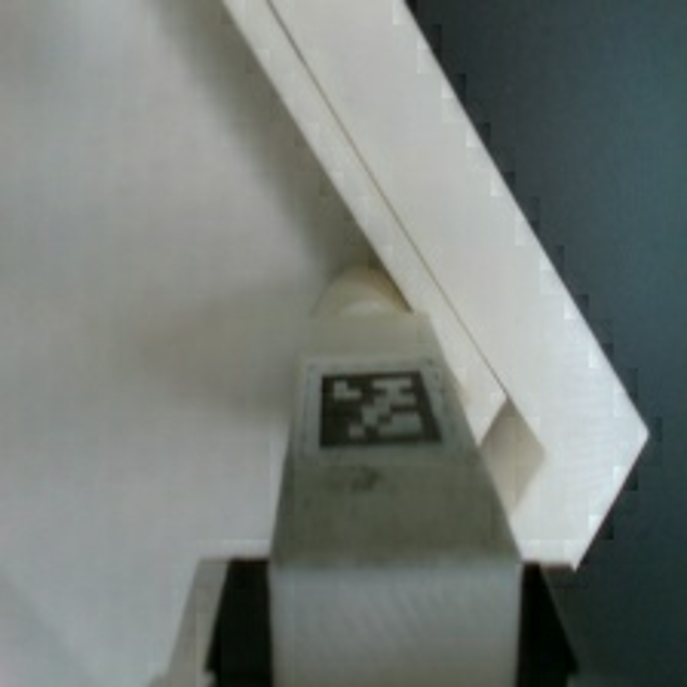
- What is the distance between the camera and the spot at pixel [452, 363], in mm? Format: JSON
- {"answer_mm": 125}
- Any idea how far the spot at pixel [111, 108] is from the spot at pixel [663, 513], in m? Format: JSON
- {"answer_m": 0.187}
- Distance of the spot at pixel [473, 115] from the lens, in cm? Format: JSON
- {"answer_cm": 14.2}
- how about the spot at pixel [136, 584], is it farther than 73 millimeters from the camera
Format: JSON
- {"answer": true}
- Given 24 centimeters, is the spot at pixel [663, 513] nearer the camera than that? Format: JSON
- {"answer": true}
